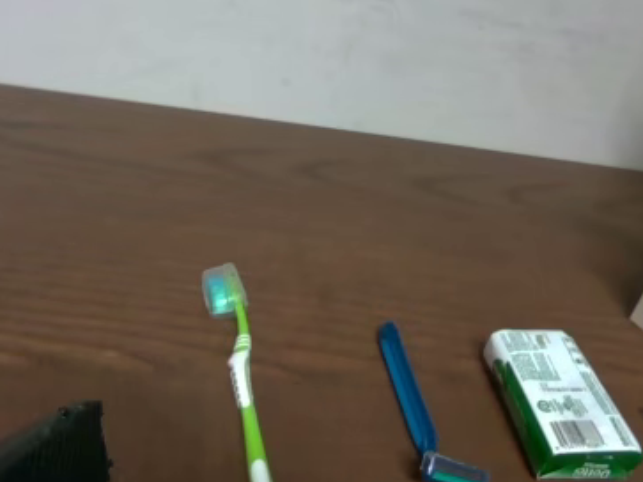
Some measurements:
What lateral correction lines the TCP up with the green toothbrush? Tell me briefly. About 8.6 centimetres to the left.
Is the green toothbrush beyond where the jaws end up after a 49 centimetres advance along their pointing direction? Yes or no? No
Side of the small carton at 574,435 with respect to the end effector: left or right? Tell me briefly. Right, no doubt.
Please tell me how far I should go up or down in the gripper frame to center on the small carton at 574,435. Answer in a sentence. Offset is 15.0 centimetres down.
